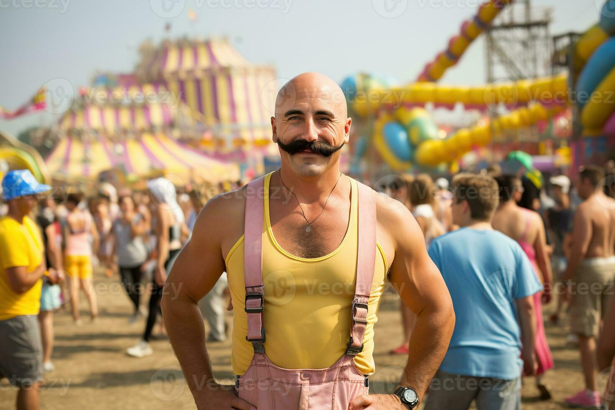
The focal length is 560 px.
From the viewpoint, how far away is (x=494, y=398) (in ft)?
9.50

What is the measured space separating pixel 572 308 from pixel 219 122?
4374 centimetres

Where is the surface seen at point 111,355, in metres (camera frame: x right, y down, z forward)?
(-2.26, 1.74, 6.46)

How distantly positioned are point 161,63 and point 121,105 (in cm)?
1676

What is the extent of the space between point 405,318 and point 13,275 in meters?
3.80

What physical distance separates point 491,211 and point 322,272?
5.60 ft

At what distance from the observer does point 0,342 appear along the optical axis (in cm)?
347

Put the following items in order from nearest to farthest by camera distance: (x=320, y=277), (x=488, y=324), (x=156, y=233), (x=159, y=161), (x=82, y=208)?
(x=320, y=277)
(x=488, y=324)
(x=156, y=233)
(x=82, y=208)
(x=159, y=161)

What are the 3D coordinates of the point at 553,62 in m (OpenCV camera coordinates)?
(7.21, -4.18, 16.44)

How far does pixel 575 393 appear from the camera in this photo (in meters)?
4.75

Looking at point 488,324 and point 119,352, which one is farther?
point 119,352

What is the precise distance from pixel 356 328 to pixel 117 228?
6.76 metres

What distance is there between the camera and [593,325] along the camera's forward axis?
4684 millimetres

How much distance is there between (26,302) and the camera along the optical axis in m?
3.61

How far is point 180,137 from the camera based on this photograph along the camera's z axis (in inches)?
1431

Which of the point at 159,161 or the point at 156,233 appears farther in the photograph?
the point at 159,161

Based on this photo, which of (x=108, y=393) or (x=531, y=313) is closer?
(x=531, y=313)

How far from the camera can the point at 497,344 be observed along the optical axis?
9.66 ft

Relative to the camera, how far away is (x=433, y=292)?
6.27 ft

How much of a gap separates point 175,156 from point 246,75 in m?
20.8

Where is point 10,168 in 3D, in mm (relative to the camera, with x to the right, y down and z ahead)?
(-9132, -1125, 17219)

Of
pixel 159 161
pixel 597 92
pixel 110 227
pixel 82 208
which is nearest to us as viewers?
pixel 82 208

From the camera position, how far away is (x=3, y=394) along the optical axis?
17.3ft
